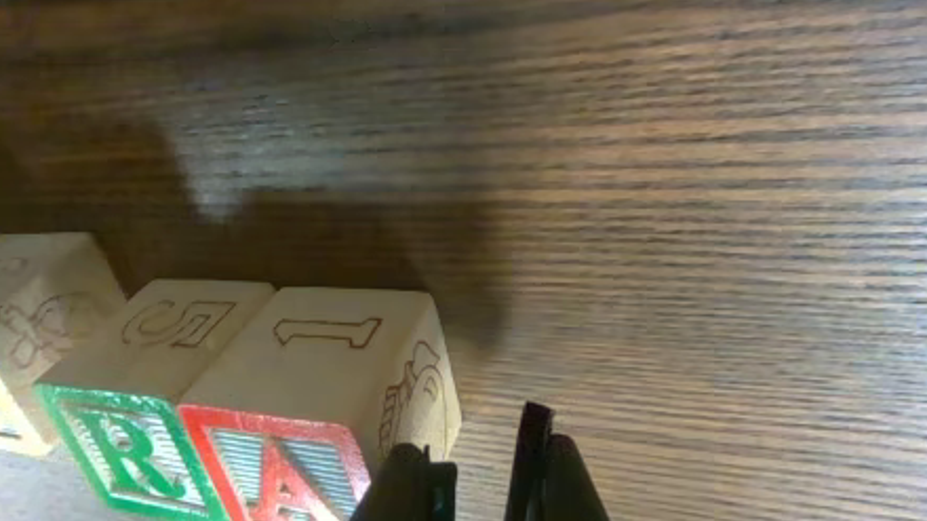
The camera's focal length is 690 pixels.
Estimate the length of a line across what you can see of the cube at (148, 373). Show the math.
Physical span: about 4.1 cm
Endpoints: (125, 509), (164, 281)
Apparent span = sqrt((164 - 125)^2 + (509 - 281)^2) = 231 px
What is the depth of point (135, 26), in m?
0.105
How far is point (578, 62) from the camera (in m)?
0.085
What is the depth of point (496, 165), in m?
0.096
